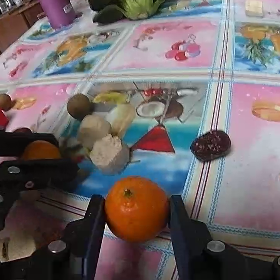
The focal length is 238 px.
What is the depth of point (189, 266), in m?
0.07
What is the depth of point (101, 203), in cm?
11.0
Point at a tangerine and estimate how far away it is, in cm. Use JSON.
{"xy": [137, 209], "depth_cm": 10.1}
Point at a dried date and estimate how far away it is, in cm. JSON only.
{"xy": [211, 144], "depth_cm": 14.4}
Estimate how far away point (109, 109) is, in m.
0.22
